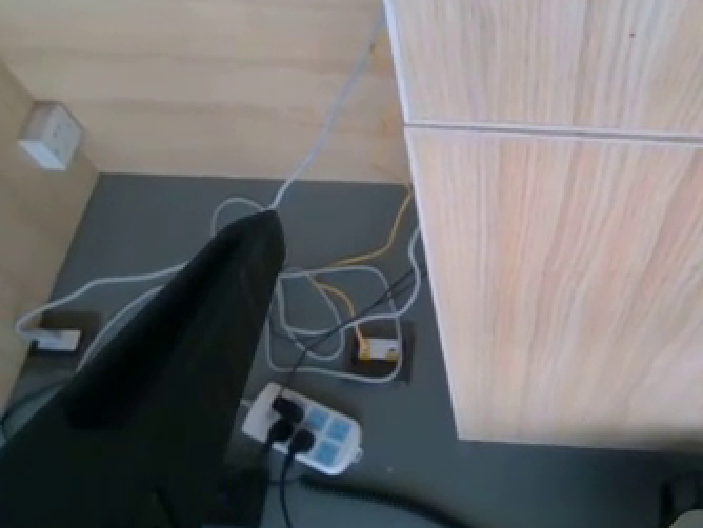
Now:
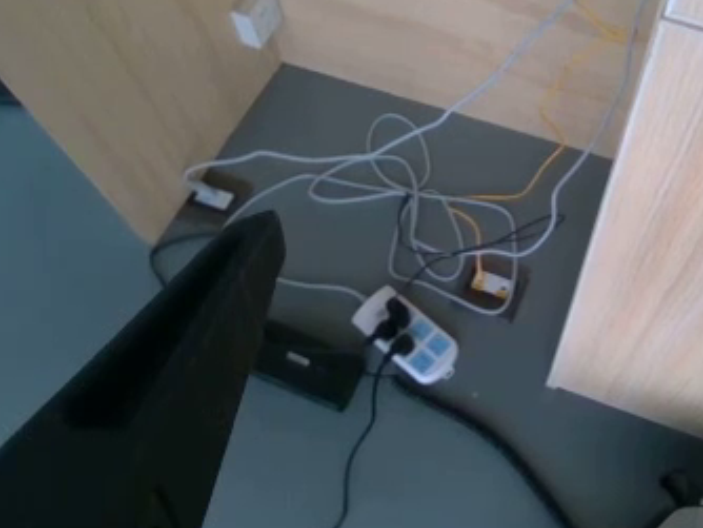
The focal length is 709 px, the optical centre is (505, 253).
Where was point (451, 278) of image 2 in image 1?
[335, 355]
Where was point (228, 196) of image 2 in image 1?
[74, 334]
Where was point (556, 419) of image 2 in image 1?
[481, 470]
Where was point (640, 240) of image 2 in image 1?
[484, 311]
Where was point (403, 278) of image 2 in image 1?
[285, 370]
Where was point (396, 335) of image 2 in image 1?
[293, 433]
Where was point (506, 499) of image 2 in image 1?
out of view
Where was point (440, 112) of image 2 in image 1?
[281, 184]
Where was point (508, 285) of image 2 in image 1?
[395, 345]
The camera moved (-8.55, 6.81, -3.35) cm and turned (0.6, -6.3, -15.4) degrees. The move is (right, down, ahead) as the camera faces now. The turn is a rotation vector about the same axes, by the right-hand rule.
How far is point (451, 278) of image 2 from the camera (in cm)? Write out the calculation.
In image 1: (335, 355)
Lens distortion: small
Without the rotation = (335, 355) rotated by (-0.6, 6.3, 15.4) degrees = (393, 323)
Parallax in x = 393 - 451 = -58 px
Pixels from centre = 393 - 505 = -112 px
Depth = (focal length * move right - pixels from centre * move ahead) / parallax = (709 * (-8.55) - (-112) * (-3.35)) / (-58) = (-6061.95 - 375.2) / (-58) = -6437.15 / (-58) = 111.0 cm
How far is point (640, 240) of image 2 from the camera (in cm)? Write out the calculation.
In image 1: (484, 311)
Lens distortion: small
Without the rotation = (484, 311) rotated by (-0.6, 6.3, 15.4) degrees = (545, 321)
Parallax in x = 545 - 640 = -95 px
Pixels from centre = 545 - 505 = 40 px
Depth = (focal length * move right - pixels from centre * move ahead) / parallax = (709 * (-8.55) - 40 * (-3.35)) / (-95) = (-6061.95 - (-134)) / (-95) = -5927.95 / (-95) = 62.4 cm
